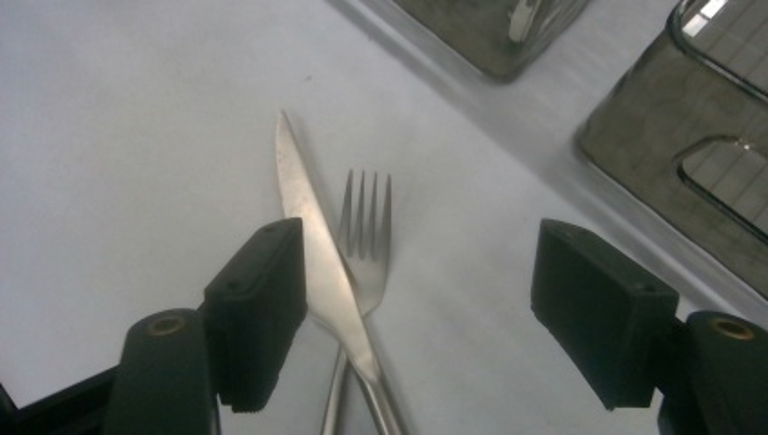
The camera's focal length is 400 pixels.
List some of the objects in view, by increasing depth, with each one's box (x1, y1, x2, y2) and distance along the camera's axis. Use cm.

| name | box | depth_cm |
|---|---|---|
| silver table knife | [275, 112, 408, 435] | 17.6 |
| silver metal fork | [322, 170, 391, 435] | 18.0 |

